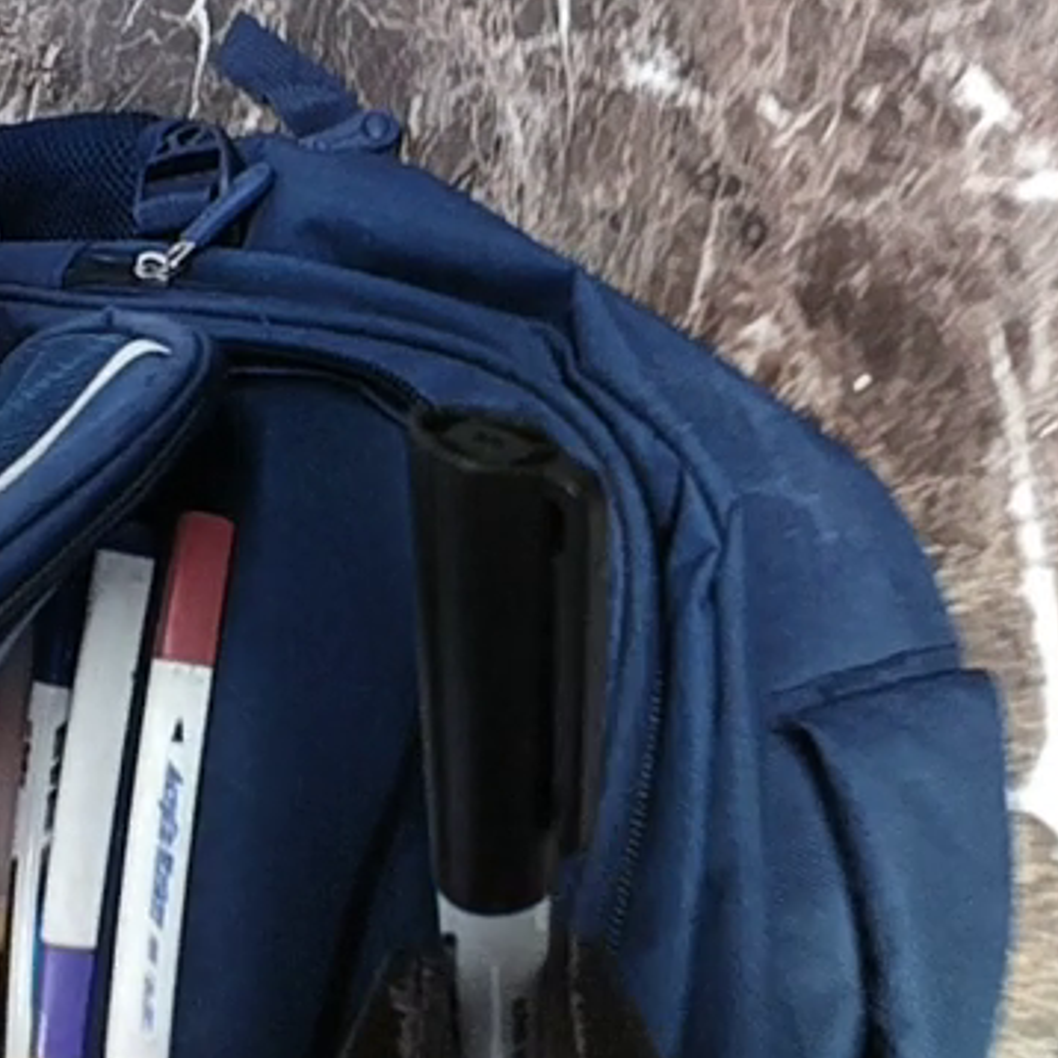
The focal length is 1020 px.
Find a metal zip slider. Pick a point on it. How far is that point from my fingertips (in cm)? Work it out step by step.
Where the fingertips would meet: at (498, 987), depth ≈ 9.2 cm
Metal zip slider: at (155, 267), depth ≈ 24.6 cm
Forward = object depth − fingertip depth = 24.6 − 9.2 = 15.4 cm
Right of the fingertips ≈ -8.3 cm
Down from the fingertips ≈ -10.0 cm
Total distance = √(forward² + right² + down²) = √(15.4² + (-8.3)² + (-10.0)²) = 20.2 cm
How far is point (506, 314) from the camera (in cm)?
20.9
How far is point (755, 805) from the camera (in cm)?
14.0
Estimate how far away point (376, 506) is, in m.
0.190
